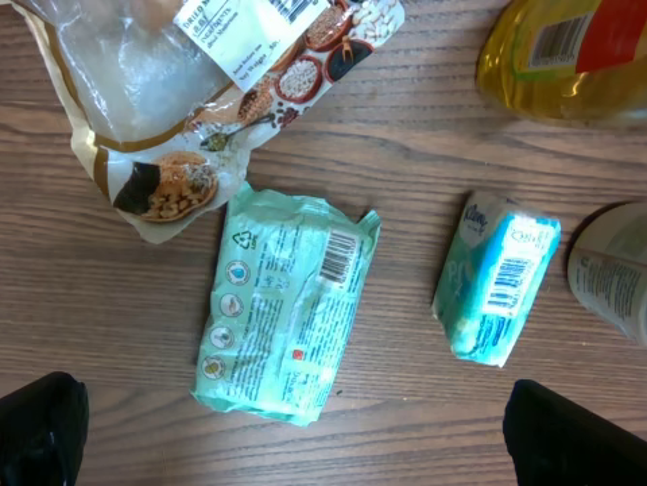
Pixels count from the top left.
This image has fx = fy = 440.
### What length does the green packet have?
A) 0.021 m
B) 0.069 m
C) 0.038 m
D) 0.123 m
D)

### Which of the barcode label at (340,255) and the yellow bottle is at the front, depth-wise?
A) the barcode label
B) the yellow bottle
B)

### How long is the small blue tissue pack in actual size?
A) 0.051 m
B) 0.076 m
B)

